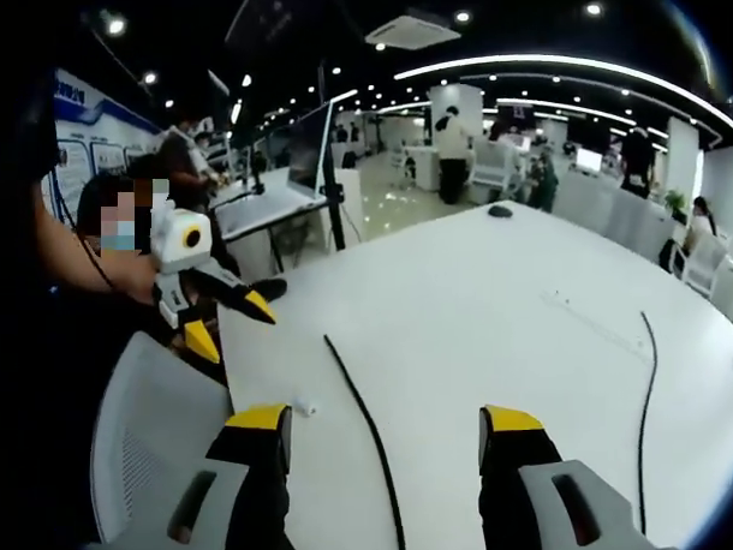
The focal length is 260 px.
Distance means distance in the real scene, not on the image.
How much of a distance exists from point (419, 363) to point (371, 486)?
0.188 m

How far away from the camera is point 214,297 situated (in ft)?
0.895

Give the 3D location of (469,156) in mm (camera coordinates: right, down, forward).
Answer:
(1358, -1606, 2960)

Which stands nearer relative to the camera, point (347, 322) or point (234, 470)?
point (234, 470)

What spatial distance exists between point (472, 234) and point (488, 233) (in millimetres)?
55

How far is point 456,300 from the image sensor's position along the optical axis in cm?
45.5

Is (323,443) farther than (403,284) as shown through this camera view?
No

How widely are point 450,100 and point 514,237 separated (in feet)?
17.014

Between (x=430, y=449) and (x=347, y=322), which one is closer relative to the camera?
(x=430, y=449)

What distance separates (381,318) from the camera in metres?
0.436

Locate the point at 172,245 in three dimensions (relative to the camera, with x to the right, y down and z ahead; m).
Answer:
(-0.219, -0.036, 0.225)

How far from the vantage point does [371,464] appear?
0.222 meters

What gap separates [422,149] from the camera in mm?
3641

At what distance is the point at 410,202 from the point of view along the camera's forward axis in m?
3.652

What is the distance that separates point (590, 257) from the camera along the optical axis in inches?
21.35

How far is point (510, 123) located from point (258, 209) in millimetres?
3450

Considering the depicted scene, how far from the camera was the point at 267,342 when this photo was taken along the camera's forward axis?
406 mm

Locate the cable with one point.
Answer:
(371, 428)
